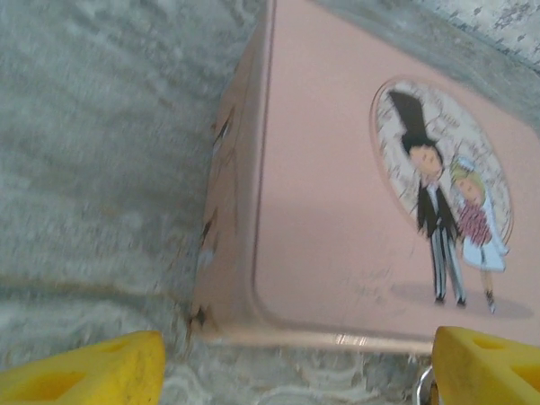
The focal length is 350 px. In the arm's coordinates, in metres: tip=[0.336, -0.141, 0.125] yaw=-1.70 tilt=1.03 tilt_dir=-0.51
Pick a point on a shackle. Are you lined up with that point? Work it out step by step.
Shackle: pixel (422, 390)
Spot straight below the gripper: (179, 365)
Error right in the picture ≈ 0.173 m
Error up in the picture ≈ -0.010 m
Picture right, in the arm's axes = (cos(yaw), sin(yaw)) = (cos(-1.70), sin(-1.70)) = (-0.129, -0.992)
Picture up, in the arm's axes = (-sin(yaw), cos(yaw)) = (0.992, -0.129)
Move = error right × picture right + error up × picture up = 0.173 × (-0.129, -0.992) + (-0.010) × (0.992, -0.129) = (-0.032, -0.170) m
New position = tip + move = (0.336, -0.141) + (-0.032, -0.170) = (0.304, -0.311) m
Length of the move = √((-0.032)² + (-0.170)²) = 0.173 m
Lined up (within 0.02 m)? 0.173 ≥ 0.02, so no
